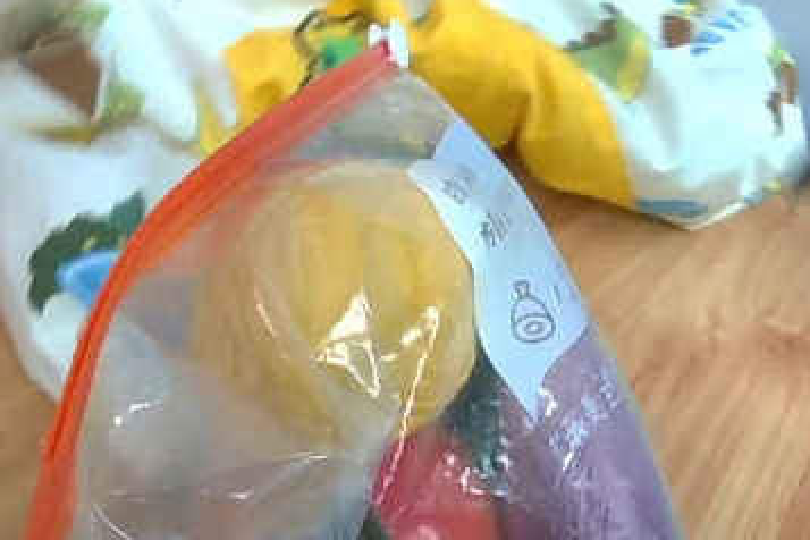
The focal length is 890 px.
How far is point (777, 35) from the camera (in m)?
0.60
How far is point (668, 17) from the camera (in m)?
0.46
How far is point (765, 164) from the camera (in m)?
0.43
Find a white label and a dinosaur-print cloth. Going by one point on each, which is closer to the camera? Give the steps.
White label: at (525, 293), depth: about 17.8 cm
Dinosaur-print cloth: at (602, 55), depth: about 40.5 cm
Depths: 17.8 < 40.5
Closer: white label
